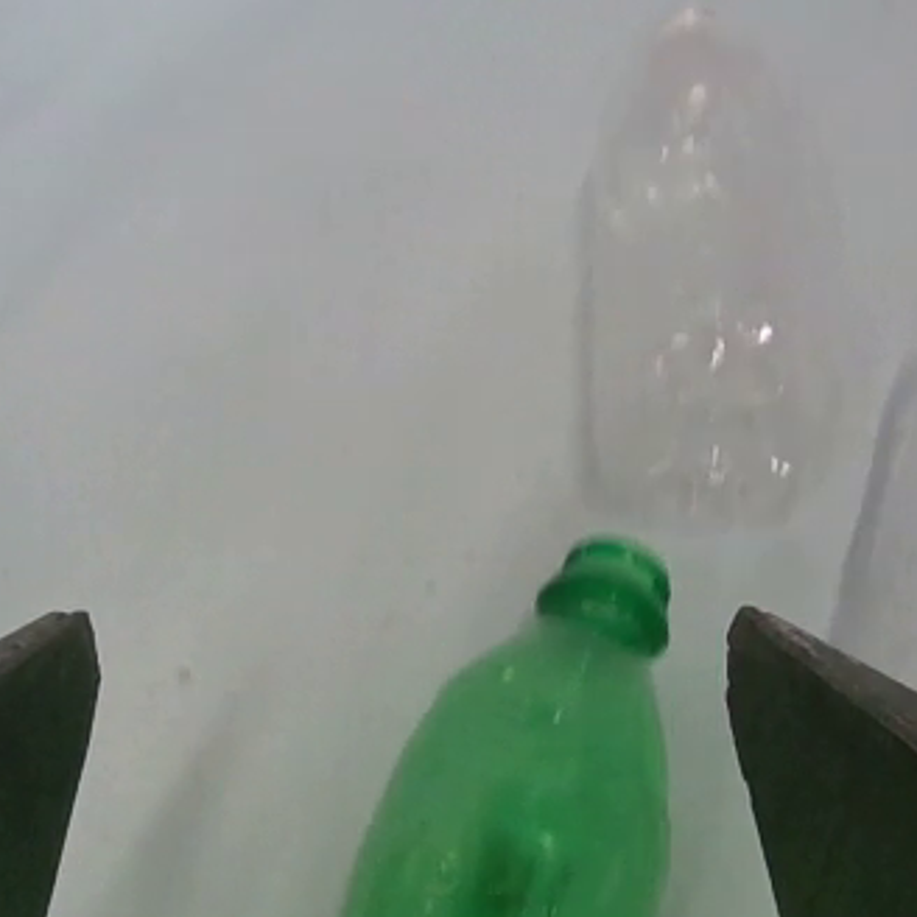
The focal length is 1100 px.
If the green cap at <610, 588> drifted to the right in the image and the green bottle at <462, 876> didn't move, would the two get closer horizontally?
No.
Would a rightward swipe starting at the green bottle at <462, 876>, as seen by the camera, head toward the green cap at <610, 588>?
Yes.
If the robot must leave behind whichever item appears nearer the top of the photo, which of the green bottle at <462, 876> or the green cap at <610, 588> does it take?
The green bottle.
